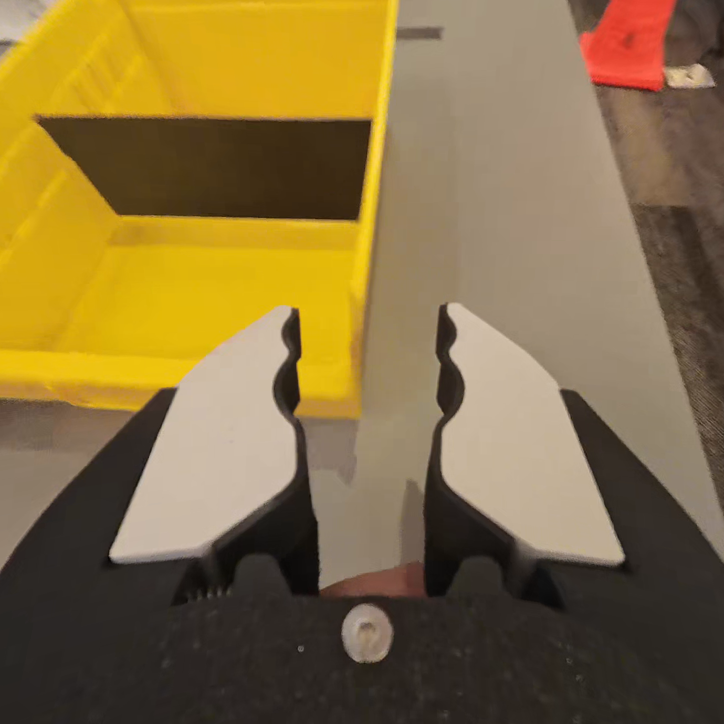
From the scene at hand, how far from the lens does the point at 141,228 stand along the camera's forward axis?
0.30 meters

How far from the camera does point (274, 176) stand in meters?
0.26

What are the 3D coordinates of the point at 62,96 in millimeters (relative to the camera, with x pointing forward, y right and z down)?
(253, -180, -161)

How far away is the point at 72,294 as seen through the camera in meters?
0.27

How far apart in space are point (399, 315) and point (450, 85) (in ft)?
0.84

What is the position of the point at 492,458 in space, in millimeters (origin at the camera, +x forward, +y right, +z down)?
(76, 24, 17)

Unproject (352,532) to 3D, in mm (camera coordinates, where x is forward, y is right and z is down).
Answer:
(200, -4, 78)

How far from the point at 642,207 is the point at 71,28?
4.465 ft

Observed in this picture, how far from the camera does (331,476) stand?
0.699ft

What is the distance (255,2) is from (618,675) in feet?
1.28

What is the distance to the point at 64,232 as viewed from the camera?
0.26 m

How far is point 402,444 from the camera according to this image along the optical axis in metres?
0.22

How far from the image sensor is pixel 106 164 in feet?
0.85

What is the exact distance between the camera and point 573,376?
22.8 centimetres

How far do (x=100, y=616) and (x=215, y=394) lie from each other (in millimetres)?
43

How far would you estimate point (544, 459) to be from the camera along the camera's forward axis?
7.6 centimetres

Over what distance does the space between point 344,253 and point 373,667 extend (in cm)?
25.1
